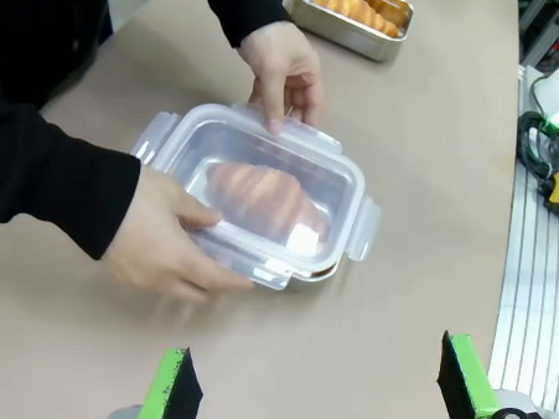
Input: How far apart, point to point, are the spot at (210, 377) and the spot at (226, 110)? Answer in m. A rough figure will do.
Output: Around 0.26 metres.
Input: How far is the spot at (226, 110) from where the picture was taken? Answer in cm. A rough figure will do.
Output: Roughly 45 centimetres.
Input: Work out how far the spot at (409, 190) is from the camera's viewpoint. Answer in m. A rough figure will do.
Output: It's 0.54 metres away.
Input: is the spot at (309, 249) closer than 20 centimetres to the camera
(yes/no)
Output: No
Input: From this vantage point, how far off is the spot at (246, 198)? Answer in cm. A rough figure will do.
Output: Roughly 44 centimetres from the viewpoint.
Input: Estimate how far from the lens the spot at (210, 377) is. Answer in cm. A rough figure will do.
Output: Approximately 39 centimetres.
